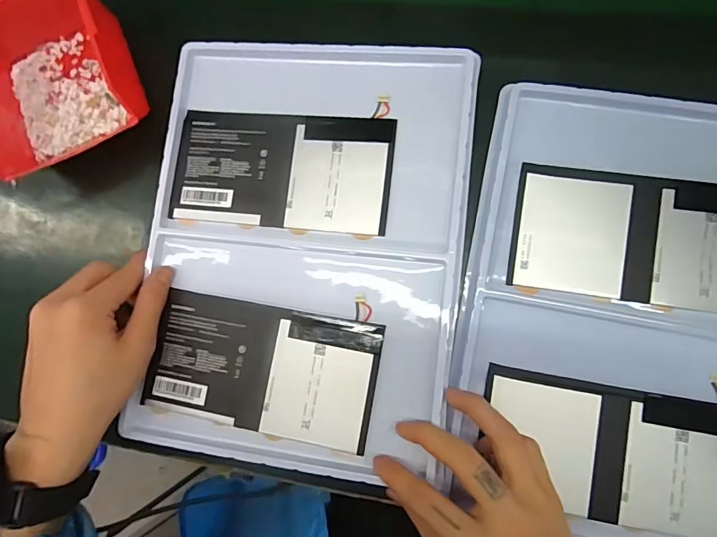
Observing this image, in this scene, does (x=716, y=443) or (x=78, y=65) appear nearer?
(x=716, y=443)

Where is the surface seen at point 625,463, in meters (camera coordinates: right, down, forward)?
(0.184, 0.134, 0.306)

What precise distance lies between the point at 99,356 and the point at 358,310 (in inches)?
7.05

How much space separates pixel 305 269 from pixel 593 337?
21.8 centimetres

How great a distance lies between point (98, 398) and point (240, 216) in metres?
0.161

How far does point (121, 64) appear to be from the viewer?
14.15 inches

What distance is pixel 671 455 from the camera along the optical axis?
30.2 cm

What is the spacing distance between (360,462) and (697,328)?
0.255 meters

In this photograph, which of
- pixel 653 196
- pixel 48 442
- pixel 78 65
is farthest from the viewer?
pixel 78 65

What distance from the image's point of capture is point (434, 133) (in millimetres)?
335

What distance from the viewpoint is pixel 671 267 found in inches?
12.27

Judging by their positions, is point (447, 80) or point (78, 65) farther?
point (78, 65)

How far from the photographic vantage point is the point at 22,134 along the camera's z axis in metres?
0.382

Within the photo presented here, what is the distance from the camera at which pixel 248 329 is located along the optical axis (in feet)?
1.107

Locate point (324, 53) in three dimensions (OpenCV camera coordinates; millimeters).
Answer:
(-27, -171, 353)

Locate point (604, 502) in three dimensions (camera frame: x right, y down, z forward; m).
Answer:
(0.168, 0.160, 0.304)

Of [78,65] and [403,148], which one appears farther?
[78,65]

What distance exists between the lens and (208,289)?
35.0cm

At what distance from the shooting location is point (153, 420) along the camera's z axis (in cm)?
33.8

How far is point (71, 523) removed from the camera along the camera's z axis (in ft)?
1.047

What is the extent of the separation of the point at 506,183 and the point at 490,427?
17.4 cm

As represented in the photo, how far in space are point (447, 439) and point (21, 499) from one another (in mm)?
266

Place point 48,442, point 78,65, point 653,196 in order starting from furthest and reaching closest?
point 78,65
point 653,196
point 48,442
